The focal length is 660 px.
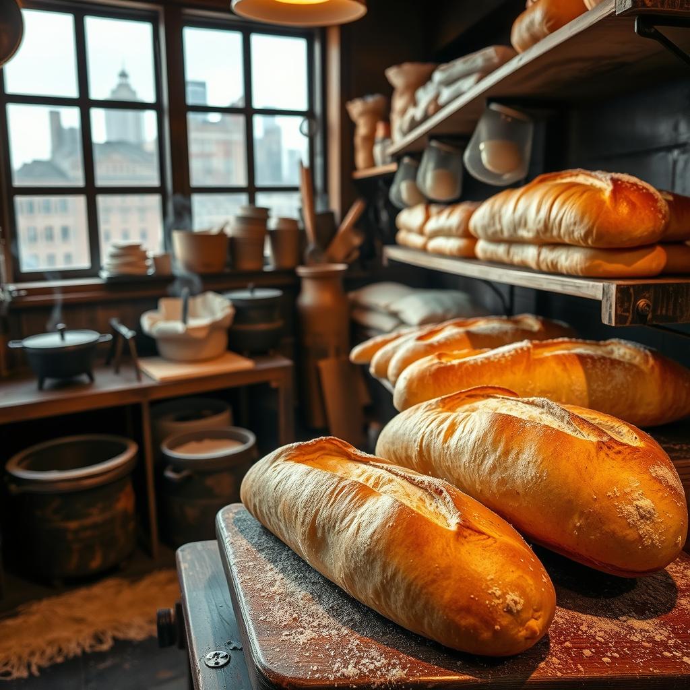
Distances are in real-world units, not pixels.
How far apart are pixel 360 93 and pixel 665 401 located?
2882 mm

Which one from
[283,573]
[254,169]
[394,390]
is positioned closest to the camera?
[283,573]

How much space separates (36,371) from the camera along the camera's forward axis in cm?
276

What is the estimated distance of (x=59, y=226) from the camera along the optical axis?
3344 mm

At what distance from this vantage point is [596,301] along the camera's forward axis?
2.25m

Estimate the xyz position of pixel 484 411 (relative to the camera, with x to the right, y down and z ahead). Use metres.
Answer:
(0.24, 0.11, 1.13)

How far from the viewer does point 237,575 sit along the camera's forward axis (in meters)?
1.04

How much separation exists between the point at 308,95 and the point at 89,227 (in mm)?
1475

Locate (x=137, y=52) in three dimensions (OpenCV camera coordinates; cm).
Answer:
(-107, -151, 339)

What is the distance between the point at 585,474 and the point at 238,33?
3.40 metres

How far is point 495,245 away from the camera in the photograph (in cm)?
183

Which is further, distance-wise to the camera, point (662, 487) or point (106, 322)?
point (106, 322)

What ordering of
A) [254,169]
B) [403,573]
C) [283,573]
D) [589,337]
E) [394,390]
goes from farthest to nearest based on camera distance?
[254,169]
[589,337]
[394,390]
[283,573]
[403,573]

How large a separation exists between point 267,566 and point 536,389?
693mm

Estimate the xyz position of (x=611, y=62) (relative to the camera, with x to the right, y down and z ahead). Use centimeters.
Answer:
(63, -67, 155)

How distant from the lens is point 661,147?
182cm

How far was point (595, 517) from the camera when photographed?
925mm

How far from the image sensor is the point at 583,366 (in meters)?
1.42

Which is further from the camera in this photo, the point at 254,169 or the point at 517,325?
the point at 254,169

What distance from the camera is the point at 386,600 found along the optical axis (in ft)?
2.81

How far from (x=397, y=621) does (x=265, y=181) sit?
3.30m

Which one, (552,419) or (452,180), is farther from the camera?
(452,180)

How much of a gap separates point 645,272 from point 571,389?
0.92 feet
